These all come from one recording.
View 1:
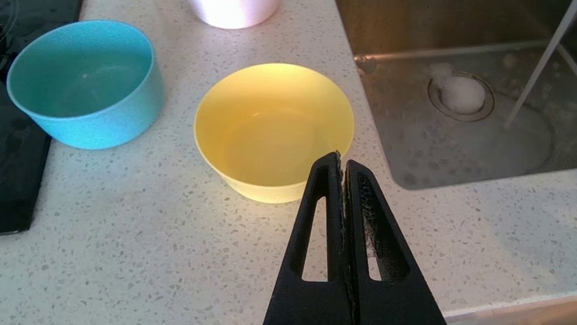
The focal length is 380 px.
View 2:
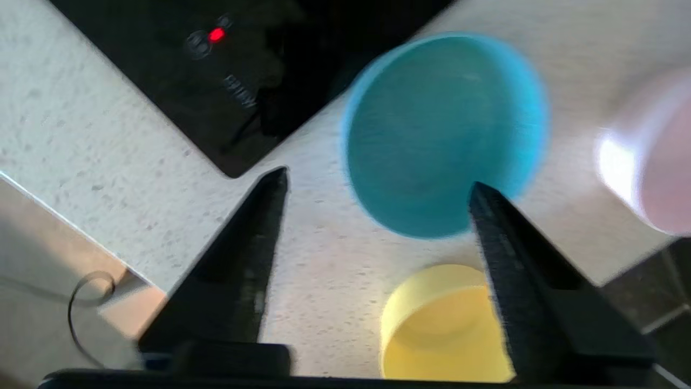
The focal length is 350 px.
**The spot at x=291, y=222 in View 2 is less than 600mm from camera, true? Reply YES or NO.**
YES

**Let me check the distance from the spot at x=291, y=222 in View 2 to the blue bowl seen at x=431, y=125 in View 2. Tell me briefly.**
roughly 120mm

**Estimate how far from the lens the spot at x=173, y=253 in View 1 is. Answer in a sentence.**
The spot at x=173, y=253 in View 1 sits about 280mm away.

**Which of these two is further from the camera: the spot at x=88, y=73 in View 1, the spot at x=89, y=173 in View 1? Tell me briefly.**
The spot at x=88, y=73 in View 1, by depth.

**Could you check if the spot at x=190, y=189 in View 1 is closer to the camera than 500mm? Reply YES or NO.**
YES

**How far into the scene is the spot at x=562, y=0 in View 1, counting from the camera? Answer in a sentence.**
The spot at x=562, y=0 in View 1 sits about 664mm away.

